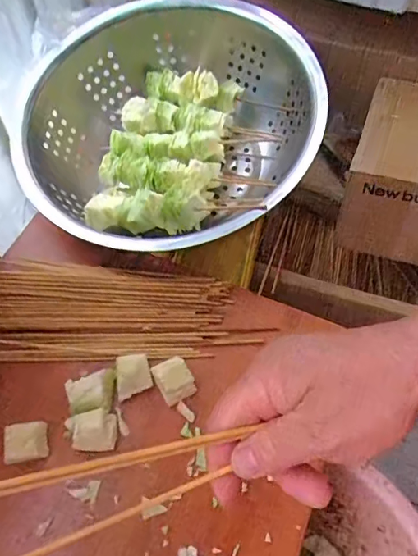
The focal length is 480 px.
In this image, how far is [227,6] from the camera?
59.2 centimetres

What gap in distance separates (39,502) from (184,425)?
0.14 metres

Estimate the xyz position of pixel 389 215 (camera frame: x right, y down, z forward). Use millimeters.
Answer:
(202, -70, 528)

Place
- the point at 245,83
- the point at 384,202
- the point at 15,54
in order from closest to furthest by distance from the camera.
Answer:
the point at 384,202
the point at 15,54
the point at 245,83

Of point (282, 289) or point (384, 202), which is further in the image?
point (282, 289)

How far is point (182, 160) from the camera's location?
1.928 ft

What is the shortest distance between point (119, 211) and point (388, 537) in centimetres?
47.1

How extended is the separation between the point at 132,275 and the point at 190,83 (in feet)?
0.92

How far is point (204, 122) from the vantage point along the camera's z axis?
1.949 feet

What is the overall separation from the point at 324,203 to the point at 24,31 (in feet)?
1.44

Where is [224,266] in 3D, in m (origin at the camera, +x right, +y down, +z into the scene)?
(0.020, -0.014, 0.609)

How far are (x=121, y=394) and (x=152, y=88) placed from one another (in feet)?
1.34

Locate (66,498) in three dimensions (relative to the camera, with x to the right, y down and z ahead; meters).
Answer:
(-0.121, 0.187, 0.423)

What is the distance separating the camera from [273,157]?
0.63 meters

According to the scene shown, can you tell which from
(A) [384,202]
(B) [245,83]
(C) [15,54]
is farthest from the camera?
(B) [245,83]

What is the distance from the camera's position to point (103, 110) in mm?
663

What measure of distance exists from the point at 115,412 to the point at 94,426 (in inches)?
1.23

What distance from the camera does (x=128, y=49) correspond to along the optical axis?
2.082 ft

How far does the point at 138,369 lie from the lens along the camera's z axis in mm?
466

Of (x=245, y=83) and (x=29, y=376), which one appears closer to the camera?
(x=29, y=376)

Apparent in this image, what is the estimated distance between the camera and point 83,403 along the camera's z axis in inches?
17.44

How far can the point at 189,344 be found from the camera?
1.618ft

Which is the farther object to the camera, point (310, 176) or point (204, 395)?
point (310, 176)
